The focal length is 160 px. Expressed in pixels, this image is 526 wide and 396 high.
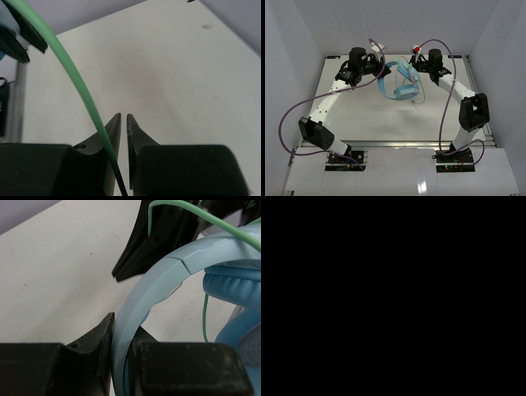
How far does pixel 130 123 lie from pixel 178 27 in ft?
1.723

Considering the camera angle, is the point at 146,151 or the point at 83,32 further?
the point at 83,32

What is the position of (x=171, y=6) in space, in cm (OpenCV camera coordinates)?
(15.7, -35.9, 60.6)

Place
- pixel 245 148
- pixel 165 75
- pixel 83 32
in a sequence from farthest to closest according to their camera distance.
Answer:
pixel 83 32 → pixel 165 75 → pixel 245 148

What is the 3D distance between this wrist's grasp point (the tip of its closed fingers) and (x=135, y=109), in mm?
276

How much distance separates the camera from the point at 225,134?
1.152ft

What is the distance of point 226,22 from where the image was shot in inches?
20.23

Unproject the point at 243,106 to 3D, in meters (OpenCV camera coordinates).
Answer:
(0.265, 0.014, 0.373)

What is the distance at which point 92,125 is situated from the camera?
427 mm

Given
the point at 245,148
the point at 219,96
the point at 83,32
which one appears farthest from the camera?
the point at 83,32

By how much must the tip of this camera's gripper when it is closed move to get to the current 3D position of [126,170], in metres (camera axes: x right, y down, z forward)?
(-0.002, 0.140, 0.206)

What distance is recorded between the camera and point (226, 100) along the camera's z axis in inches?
15.25

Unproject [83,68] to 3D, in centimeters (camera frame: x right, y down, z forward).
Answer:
(-15.9, -10.6, 53.7)

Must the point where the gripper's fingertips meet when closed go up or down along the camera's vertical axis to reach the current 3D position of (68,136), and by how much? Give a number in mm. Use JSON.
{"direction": "down", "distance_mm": 79}

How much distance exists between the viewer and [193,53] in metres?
0.476

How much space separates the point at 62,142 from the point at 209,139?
36.4cm

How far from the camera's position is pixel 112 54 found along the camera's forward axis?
21.35 inches

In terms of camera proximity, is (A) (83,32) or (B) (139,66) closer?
(B) (139,66)

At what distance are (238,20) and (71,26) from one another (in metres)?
0.623

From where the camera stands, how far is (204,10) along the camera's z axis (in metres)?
0.559

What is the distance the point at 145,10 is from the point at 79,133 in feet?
1.723

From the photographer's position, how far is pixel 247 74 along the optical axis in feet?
1.343

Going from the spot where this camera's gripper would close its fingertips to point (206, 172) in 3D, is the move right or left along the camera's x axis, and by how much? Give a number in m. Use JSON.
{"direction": "right", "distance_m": 0.021}

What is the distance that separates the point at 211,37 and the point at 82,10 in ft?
1.656

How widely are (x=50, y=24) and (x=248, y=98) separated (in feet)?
2.436

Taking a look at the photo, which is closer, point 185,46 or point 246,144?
point 246,144

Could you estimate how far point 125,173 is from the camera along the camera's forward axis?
1.157ft
